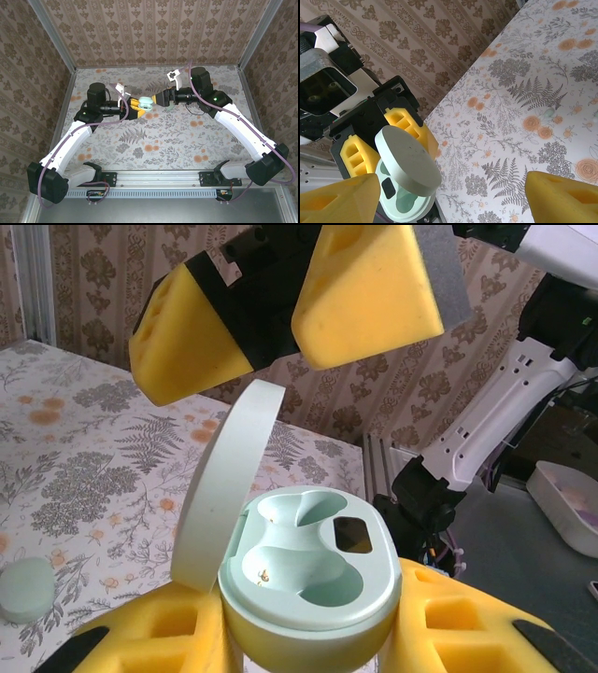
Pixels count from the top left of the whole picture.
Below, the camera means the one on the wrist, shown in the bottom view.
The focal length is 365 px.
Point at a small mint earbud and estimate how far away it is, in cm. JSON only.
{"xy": [26, 589], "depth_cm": 34.4}
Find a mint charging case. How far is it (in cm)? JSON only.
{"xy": [313, 575], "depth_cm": 8.0}
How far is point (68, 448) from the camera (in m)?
0.52
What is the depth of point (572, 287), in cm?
37.7
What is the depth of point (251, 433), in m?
0.07
